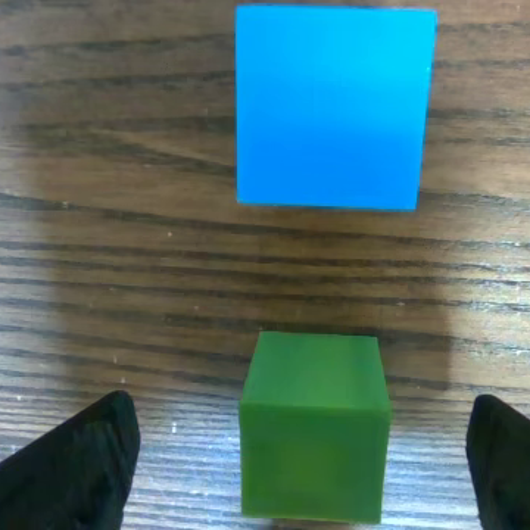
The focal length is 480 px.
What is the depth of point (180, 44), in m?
0.087
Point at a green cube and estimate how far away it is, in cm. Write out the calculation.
Location: (315, 420)
Edge pixels: (239, 423), (389, 431)
Apparent span = sqrt((389 - 239)**2 + (431 - 423)**2) = 150 px
Physical span ~ 2.5 cm
Depth = focal length * physical span / apparent span = 480 * 2.5 / 150 = 8.0 cm
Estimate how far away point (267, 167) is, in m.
0.067
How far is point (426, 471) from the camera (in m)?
0.115
